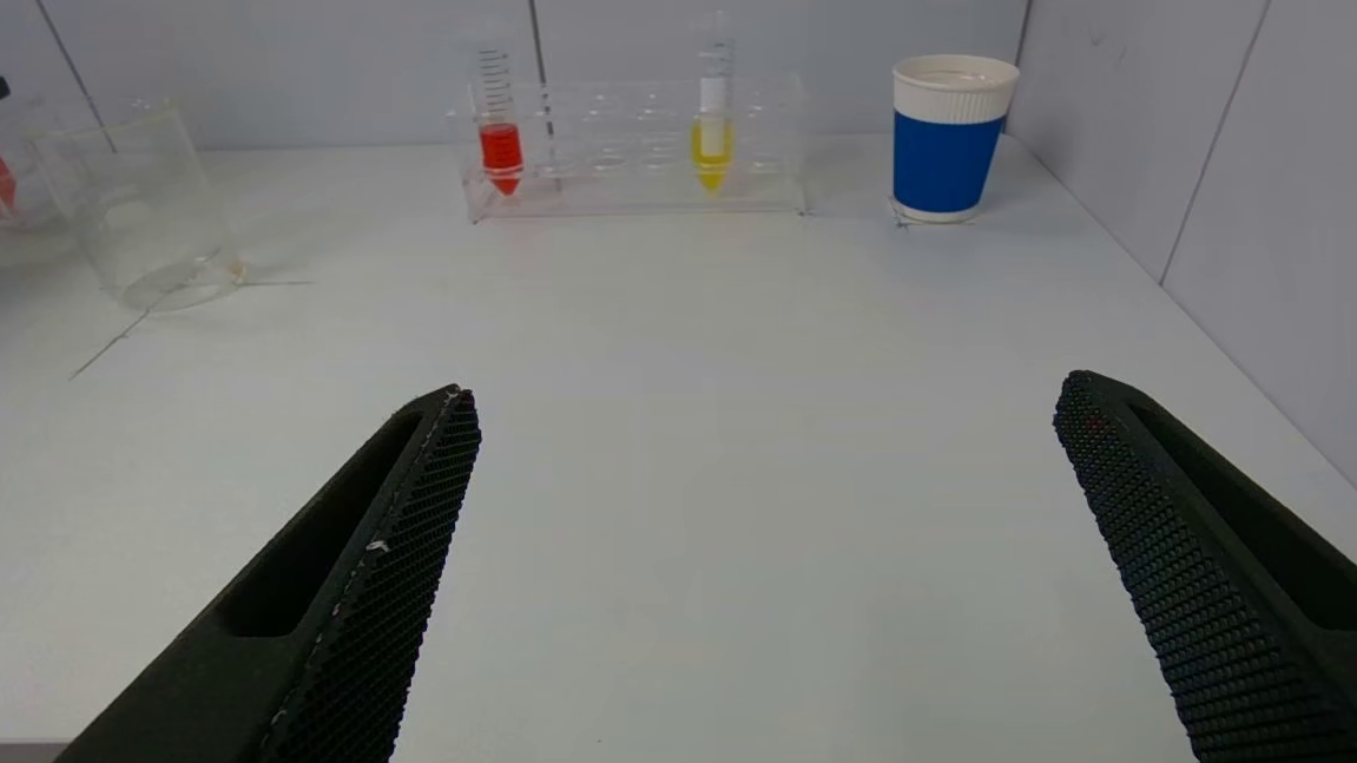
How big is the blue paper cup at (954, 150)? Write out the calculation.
Real size ≈ 10.9 cm
Edge pixels: (954, 222), (956, 56)
Size in the image = sqrt((956 - 954)^2 + (222 - 56)^2) = 166 px
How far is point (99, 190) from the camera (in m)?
0.399
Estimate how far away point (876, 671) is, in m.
0.247
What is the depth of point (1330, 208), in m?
0.316
